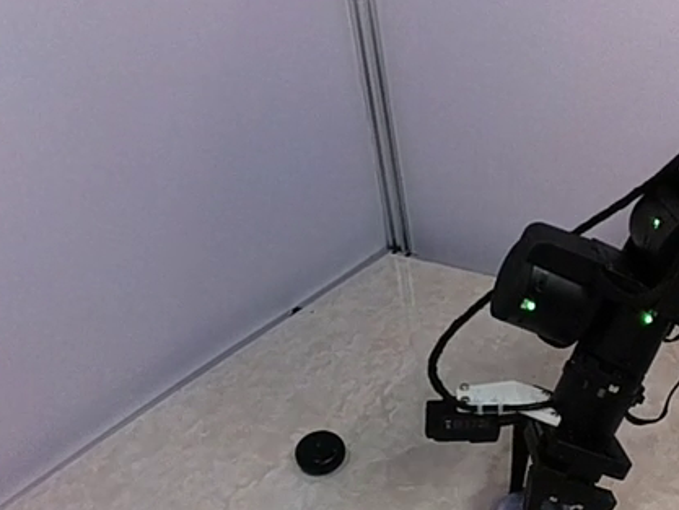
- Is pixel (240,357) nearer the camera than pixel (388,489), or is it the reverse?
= pixel (388,489)
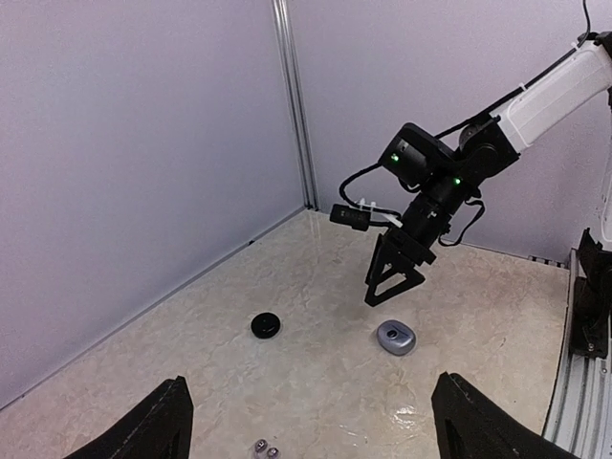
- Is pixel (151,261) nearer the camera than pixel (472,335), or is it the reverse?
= pixel (472,335)
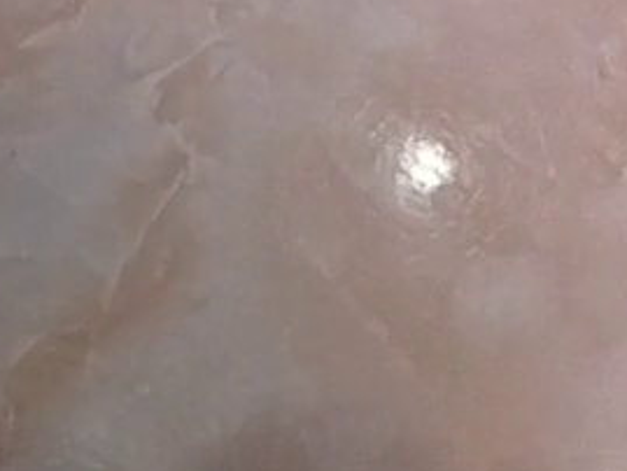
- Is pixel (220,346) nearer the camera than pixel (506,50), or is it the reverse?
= pixel (220,346)
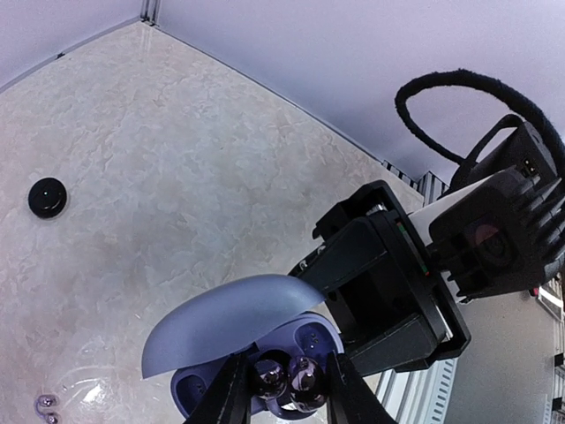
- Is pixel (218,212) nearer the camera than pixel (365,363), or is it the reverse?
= pixel (365,363)
